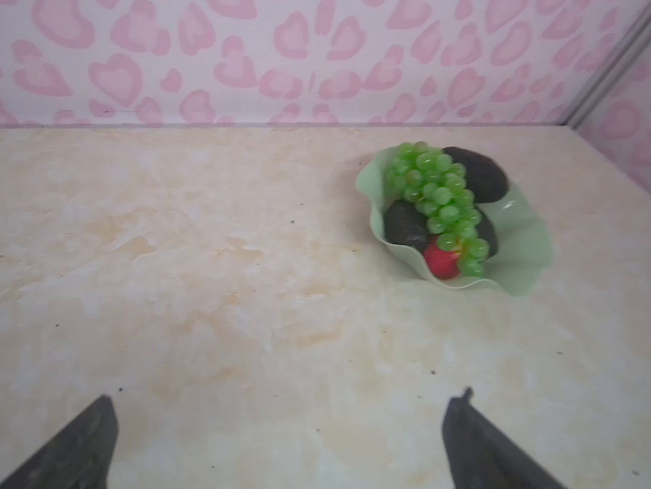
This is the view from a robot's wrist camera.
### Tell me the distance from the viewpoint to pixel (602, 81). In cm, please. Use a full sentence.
The distance from the camera to pixel (602, 81) comes out to 73.9cm.

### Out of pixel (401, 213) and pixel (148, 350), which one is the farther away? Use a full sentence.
Comparing how far pixel (401, 213) and pixel (148, 350) are from the camera, the farther is pixel (401, 213).

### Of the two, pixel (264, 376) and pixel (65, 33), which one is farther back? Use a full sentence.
Of pixel (264, 376) and pixel (65, 33), the one farther from the camera is pixel (65, 33).

